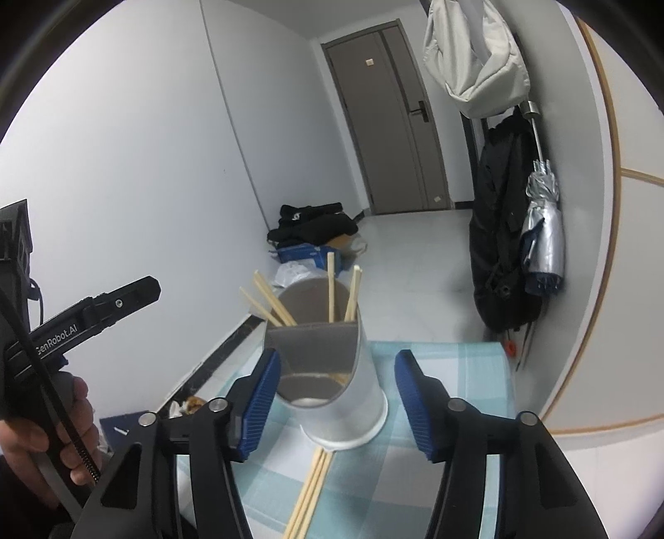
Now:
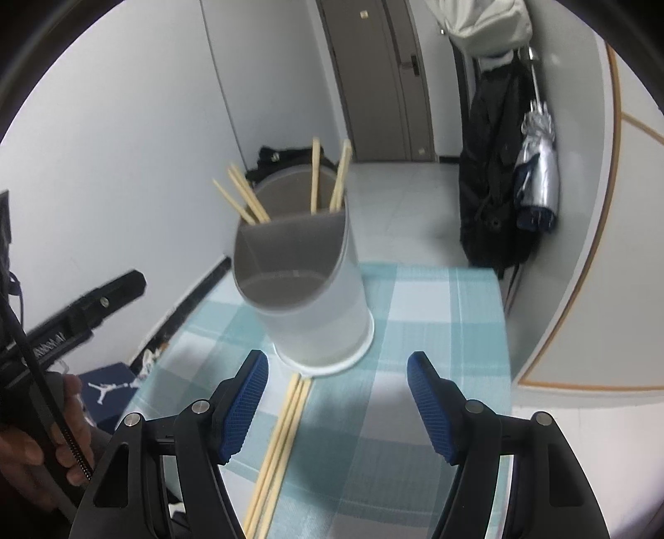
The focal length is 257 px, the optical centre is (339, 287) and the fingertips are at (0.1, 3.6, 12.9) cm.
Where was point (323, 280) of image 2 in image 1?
[342, 385]
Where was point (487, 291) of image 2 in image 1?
[494, 364]
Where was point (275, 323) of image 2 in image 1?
[302, 414]
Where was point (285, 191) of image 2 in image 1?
[306, 296]
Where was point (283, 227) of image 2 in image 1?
[305, 333]
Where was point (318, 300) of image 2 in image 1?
[338, 399]
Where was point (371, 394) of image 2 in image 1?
[383, 464]
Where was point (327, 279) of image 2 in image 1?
[345, 383]
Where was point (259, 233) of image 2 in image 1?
[284, 336]
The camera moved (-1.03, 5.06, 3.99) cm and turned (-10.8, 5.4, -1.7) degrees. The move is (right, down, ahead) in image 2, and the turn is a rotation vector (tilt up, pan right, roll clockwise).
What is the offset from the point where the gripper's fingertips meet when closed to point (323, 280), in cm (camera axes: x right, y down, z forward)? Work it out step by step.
Match in image 1: (342, 385)
Lens distortion: too large to triangulate
Estimated depth ≈ 19.5 cm
Right of the camera = (x - centre x) × depth / focal length = (323 - 339) × 19.5 / 257 = -1.2 cm
Down from the camera = (y - centre y) × depth / focal length = (280 - 287) × 19.5 / 257 = -0.5 cm
Offset = (right, down, depth) - fingertips = (-1.2, -0.5, 19.5) - (0.1, 3.6, 12.9) = (-1.3, -4.1, 6.6) cm
Between the fingers? no
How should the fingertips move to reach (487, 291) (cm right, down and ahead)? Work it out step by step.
Match in image 1: (494, 364)
Lens distortion: too large to triangulate
Estimated depth ≈ 29.8 cm
Right of the camera ≈ 19.6 cm
Down from the camera ≈ 0.5 cm
Offset = (right, down, depth) - fingertips = (19.6, 0.5, 29.8) - (0.1, 3.6, 12.9) = (19.5, -3.1, 16.9) cm
Between the fingers? no
